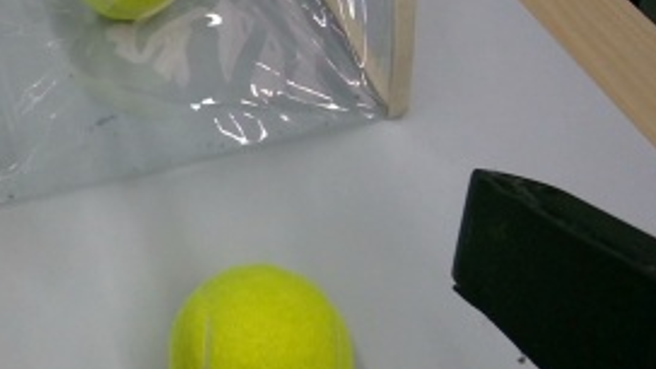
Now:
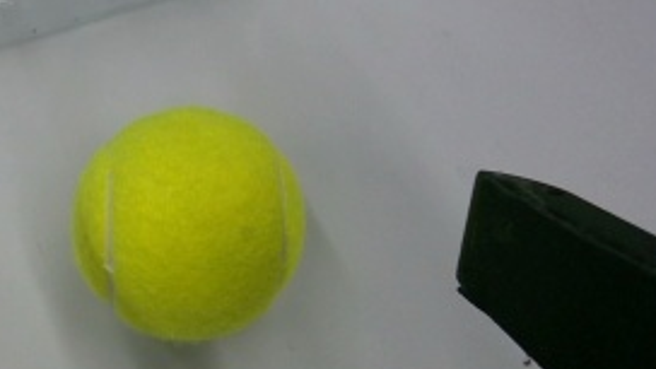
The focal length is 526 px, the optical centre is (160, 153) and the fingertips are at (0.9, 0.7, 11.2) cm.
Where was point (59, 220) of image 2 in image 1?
[151, 335]
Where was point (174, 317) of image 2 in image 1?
out of view
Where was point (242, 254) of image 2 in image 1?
out of view
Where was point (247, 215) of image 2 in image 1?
[311, 367]
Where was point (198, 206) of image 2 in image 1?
[276, 357]
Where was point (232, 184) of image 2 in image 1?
[301, 341]
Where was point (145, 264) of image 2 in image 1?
out of view
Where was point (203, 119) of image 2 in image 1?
[280, 282]
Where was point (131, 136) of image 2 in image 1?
[224, 290]
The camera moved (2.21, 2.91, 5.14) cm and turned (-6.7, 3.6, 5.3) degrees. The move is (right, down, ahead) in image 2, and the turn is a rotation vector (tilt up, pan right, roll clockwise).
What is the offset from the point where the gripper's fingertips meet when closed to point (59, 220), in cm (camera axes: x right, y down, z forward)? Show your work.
Same point in image 1: (151, 335)
Lens distortion: small
Corrected for the turn = (151, 335) rotated by (6.7, -3.6, -5.3) degrees = (132, 270)
Shift in x = 132 - 59 = 73 px
Pixels from centre = 132 - 160 = -28 px
Depth = (focal length * move right - pixels from centre * move ahead) / shift = (526 * 2.21 - (-28) * 5.14) / 73 = (1162.46 - (-143.92)) / 73 = 1306.38 / 73 = 17.9 cm
Right of the camera = (x - centre x) * depth / focal length = (59 - 160) * 17.9 / 526 = -3.4 cm
Down from the camera = (y - centre y) * depth / focal length = (220 - 153) * 17.9 / 526 = 2.3 cm
From the fingertips = (right, down, depth) - fingertips = (-3.4, 2.3, 17.9) - (0.9, 0.7, 11.2) = (-4.3, 1.6, 6.7) cm
Would closing now pinch that exact spot? no
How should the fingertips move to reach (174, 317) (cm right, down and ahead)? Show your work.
Same point in image 1: out of view, so can't triangulate
Depth by eye: about 12.9 cm
Right of the camera = (x - centre x) * depth / focal length = (174 - 160) * 12.9 / 526 = 0.3 cm
Down from the camera = (y - centre y) * depth / focal length = (317 - 153) * 12.9 / 526 = 4.0 cm
From the fingertips = (right, down, depth) - fingertips = (0.3, 4.0, 12.9) - (0.9, 0.7, 11.2) = (-0.6, 3.3, 1.7) cm
Would closing now pinch that exact spot? no
